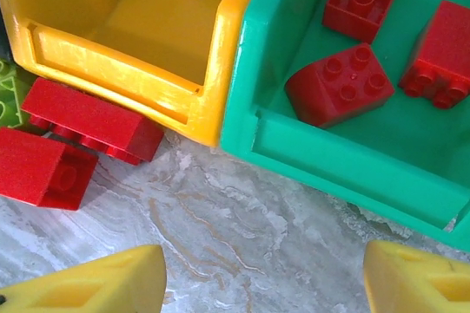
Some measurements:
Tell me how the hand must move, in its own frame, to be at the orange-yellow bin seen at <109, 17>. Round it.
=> 10 centimetres to the left, 5 centimetres up and 16 centimetres forward
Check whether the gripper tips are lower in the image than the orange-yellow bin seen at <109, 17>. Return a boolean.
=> true
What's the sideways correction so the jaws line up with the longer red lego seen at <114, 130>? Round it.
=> 7 centimetres to the left
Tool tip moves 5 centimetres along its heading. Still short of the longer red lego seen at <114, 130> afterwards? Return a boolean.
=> true
